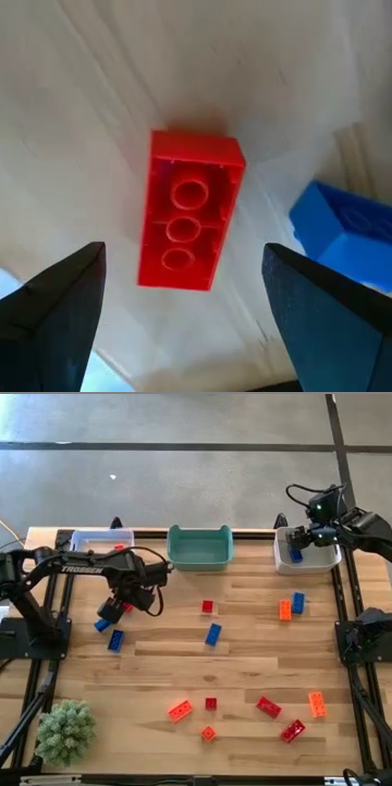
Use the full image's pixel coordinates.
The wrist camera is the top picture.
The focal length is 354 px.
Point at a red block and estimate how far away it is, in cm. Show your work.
Pixel: (186, 209)
Edge pixels: (145, 206), (231, 215)
Size in the image = √((231 - 145)² + (215 - 206)²) = 86 px
Actual size ≈ 3.1 cm
Distance from the camera = focal length × actual size / size in the image = 354 × 3.1 / 86 = 12.8 cm
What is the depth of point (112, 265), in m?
0.173
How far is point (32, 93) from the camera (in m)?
0.124
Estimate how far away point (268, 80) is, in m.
0.118
